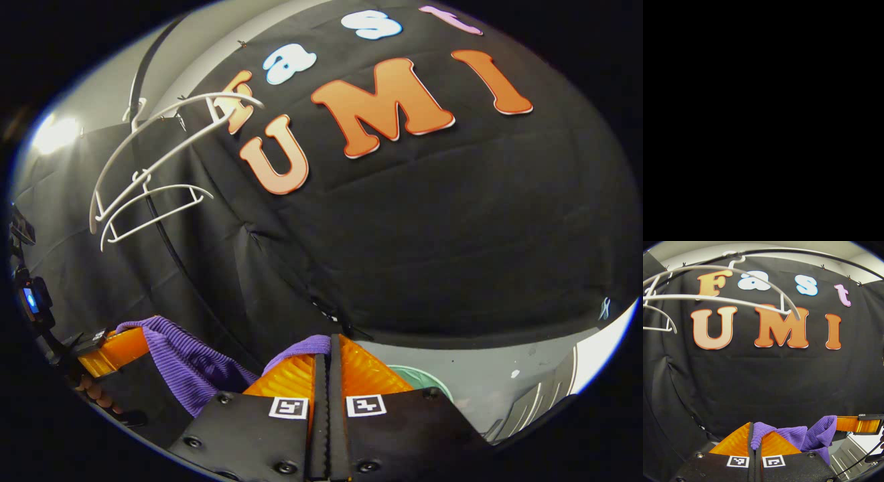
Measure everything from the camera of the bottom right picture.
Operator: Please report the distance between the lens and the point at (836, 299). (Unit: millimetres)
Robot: Around 726 mm
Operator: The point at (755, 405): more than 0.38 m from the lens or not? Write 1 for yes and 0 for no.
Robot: 1
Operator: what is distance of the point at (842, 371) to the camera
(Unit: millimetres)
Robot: Around 718 mm
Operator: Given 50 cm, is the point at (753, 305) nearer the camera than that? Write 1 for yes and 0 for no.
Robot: 1
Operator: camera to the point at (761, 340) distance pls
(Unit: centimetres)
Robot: Around 74.7 cm
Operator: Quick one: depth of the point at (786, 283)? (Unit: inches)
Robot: Around 27.8 in
